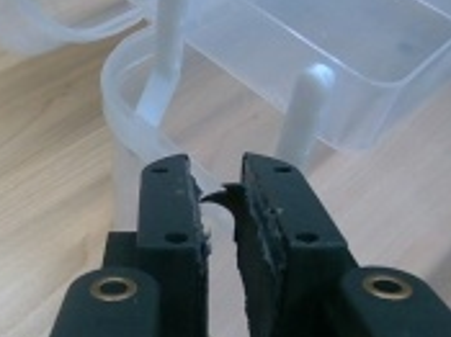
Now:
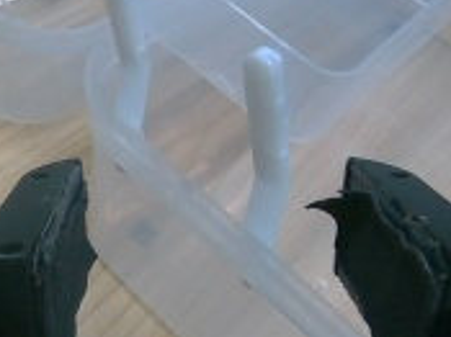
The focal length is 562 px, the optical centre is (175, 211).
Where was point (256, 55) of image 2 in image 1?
moved
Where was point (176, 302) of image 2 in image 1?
hidden
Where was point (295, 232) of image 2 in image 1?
hidden
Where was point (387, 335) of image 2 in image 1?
on the gripper
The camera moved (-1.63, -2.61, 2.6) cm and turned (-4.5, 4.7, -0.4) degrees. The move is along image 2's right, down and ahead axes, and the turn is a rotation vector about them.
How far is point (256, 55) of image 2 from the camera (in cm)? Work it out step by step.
In image 1: it moved, so can't triangulate
Estimated depth ≈ 13.9 cm
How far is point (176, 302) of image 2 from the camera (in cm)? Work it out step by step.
In image 1: hidden, so can't triangulate
Estimated depth ≈ 25.4 cm
